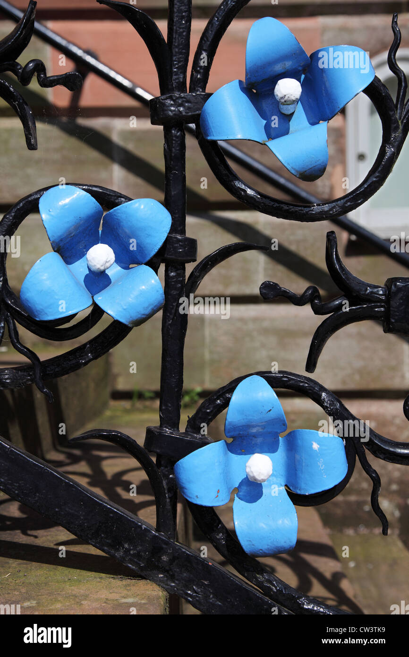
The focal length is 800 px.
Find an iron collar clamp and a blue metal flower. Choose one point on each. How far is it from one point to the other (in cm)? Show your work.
Iron collar clamp: pixel (173, 445), depth ≈ 61.0 cm
Blue metal flower: pixel (261, 469), depth ≈ 58.1 cm
Difference across the image ≈ 6.7 cm
Depth difference = 61.0 − 58.1 = 2.9 cm
Total distance = √(difference across the image² + depth difference²) = √(6.7² + 2.9²) = 7.3 cm
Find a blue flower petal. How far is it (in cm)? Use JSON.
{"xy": [242, 115], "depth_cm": 56.9}
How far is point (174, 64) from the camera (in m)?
0.597
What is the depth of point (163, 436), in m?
0.611
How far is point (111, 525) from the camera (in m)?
0.627
